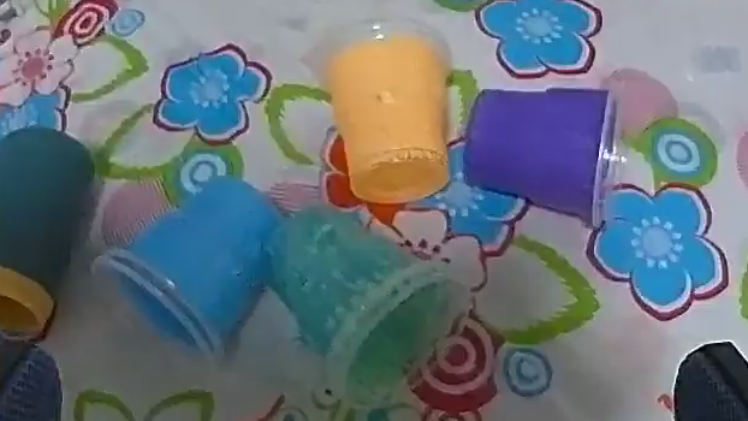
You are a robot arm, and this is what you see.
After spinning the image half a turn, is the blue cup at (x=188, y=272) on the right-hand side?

Yes.

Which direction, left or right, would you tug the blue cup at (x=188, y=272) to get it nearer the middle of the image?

Right.

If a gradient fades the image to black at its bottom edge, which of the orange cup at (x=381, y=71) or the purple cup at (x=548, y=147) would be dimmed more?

The purple cup.

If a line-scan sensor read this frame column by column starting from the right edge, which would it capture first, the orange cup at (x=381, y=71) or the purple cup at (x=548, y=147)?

The purple cup.

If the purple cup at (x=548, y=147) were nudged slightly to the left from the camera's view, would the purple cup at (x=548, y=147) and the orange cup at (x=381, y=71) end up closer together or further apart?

Closer together.

